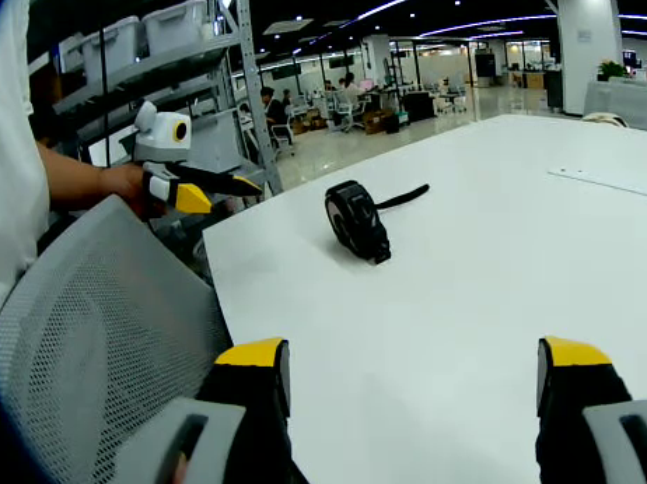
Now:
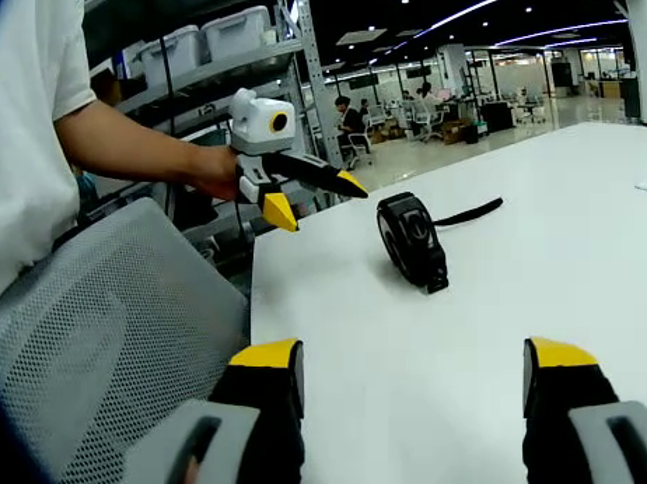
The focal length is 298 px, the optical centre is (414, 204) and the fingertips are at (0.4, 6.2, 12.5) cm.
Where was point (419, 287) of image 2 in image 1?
[366, 260]
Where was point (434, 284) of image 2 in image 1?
[379, 256]
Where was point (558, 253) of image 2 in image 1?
[481, 228]
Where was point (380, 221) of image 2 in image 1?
[328, 206]
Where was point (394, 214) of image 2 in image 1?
[343, 199]
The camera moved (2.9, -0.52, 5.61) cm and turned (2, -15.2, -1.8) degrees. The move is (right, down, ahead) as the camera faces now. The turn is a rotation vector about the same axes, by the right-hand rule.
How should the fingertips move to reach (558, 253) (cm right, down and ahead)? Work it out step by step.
In image 1: (481, 228)
Lens distortion: too large to triangulate
Depth by eye ~ 29.5 cm
Right of the camera ~ 15.7 cm
Down from the camera ~ 5.4 cm
From the fingertips = (right, down, depth) - fingertips = (15.7, 5.4, 29.5) - (0.4, 6.2, 12.5) = (15.3, -0.8, 17.0) cm
Would the fingertips close on that exact spot? no
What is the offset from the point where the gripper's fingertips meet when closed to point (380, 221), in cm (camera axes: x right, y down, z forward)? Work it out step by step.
In image 1: (328, 206)
Lens distortion: too large to triangulate
Depth by eye ~ 33.5 cm
Right of the camera = (x - centre x) * depth / focal length = (380 - 414) * 33.5 / 298 = -3.8 cm
Down from the camera = (y - centre y) * depth / focal length = (221 - 204) * 33.5 / 298 = 1.9 cm
From the fingertips = (right, down, depth) - fingertips = (-3.8, 1.9, 33.5) - (0.4, 6.2, 12.5) = (-4.2, -4.3, 21.0) cm
Would the fingertips close on that exact spot? no
